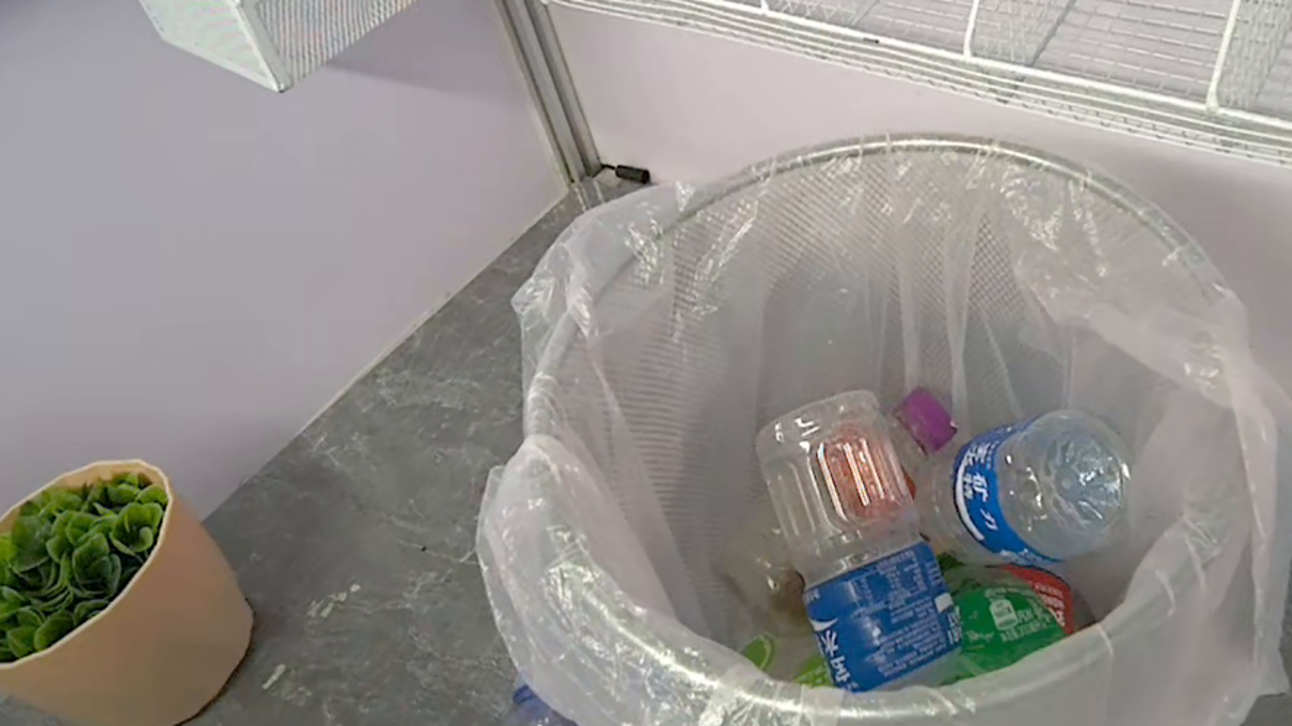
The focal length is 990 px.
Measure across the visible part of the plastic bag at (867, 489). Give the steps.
Actual size ≈ 25.7 cm
Endpoints: (523, 441), (1289, 548)
Size in the image = √((1289 - 523)² + (548 - 441)²) = 773 px
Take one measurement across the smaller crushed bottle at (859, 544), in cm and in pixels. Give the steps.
Actual size ≈ 6.5 cm
Endpoints: (796, 567), (917, 525)
Size in the image = √((917 - 796)² + (567 - 525)²) = 128 px
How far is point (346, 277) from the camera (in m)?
0.845
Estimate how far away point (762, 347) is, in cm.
48.9
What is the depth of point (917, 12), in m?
0.655
